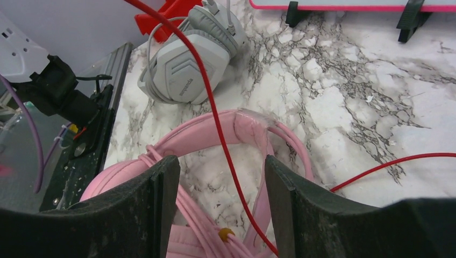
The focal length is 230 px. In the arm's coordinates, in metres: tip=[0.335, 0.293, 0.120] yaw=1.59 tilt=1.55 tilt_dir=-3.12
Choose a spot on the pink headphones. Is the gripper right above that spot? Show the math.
Pink headphones: pixel (195, 241)
Where the gripper would land: (270, 211)
Error right in the image: about -0.035 m
Error up in the image: about -0.038 m
Image right, in the arm's axes = (cos(yaw), sin(yaw)) = (cos(1.59), sin(1.59)) = (-0.019, 1.000)
Image up, in the arm's axes = (-sin(yaw), cos(yaw)) = (-1.000, -0.019)
Move = error right * image right + error up * image up = -0.035 * (-0.019, 1.000) + (-0.038) * (-1.000, -0.019) = (0.039, -0.034) m
Target = tip + move = (0.335, 0.293) + (0.039, -0.034) = (0.374, 0.259) m
Distance to move = sqrt(0.039^2 + (-0.034)^2) = 0.052 m
Lined up (within 0.02 m)? 0.052 >= 0.02, so no
